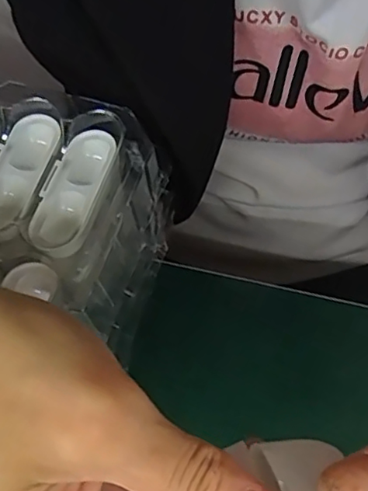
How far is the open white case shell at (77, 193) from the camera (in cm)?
26.1
